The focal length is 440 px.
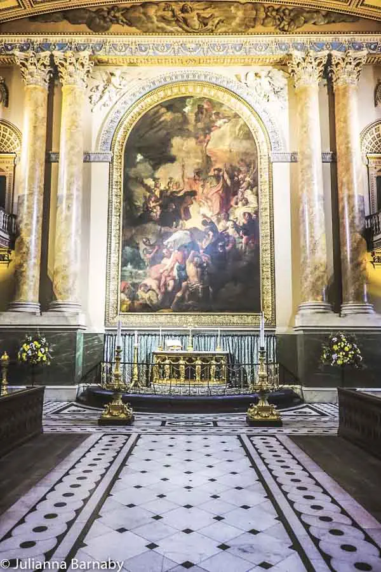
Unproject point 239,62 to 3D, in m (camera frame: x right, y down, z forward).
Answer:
(1.46, -6.71, 13.15)

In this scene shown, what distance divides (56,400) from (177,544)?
8320 mm

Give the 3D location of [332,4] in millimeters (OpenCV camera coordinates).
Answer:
(4074, -8065, 12547)

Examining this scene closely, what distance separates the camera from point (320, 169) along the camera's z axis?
475 inches

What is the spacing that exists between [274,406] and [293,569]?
513 cm

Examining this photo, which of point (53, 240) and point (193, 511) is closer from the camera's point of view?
point (193, 511)

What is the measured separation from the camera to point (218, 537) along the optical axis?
328cm

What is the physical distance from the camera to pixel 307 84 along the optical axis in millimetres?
12398

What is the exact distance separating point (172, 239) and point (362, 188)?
5.46 m

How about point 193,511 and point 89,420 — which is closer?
point 193,511

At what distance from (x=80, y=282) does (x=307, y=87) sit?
8.44 metres

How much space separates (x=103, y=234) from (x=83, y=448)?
7.65 metres

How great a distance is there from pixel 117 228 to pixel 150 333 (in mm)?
3171

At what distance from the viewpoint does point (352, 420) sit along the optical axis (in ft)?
20.6

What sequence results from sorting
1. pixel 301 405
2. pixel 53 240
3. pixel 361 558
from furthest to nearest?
pixel 53 240 → pixel 301 405 → pixel 361 558

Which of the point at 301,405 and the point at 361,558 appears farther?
the point at 301,405

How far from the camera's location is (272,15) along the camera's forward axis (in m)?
12.9

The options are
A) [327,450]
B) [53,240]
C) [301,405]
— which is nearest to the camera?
[327,450]

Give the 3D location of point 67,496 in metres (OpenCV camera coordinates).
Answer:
(-1.17, 1.99, 4.15)

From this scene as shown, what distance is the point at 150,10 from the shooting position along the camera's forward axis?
12867 mm

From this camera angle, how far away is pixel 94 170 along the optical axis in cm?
1285

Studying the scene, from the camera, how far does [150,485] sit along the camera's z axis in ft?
14.8

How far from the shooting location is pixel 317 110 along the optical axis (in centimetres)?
1241
